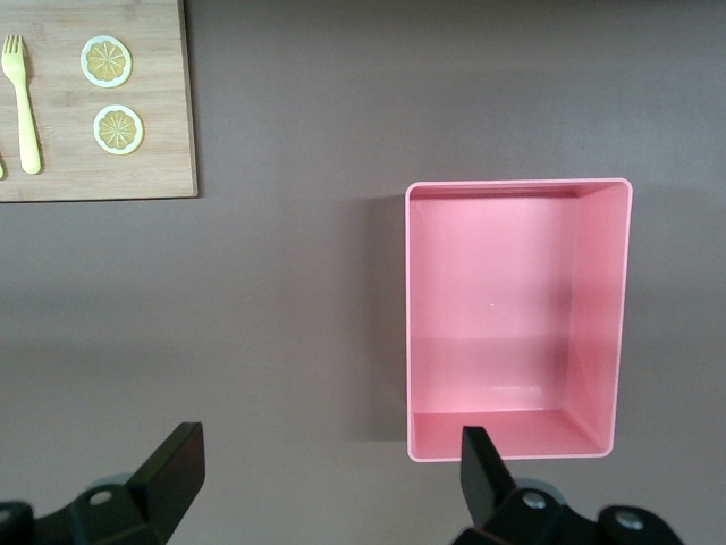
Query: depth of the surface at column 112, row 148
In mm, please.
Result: Approximately 534 millimeters
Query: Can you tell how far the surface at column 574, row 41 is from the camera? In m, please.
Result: Approximately 0.529 meters
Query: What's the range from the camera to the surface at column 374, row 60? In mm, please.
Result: Approximately 533 millimeters
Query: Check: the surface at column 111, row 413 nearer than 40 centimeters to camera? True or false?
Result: False
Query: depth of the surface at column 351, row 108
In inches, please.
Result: Approximately 21.3 inches
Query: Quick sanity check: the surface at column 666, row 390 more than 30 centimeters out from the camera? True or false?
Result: True
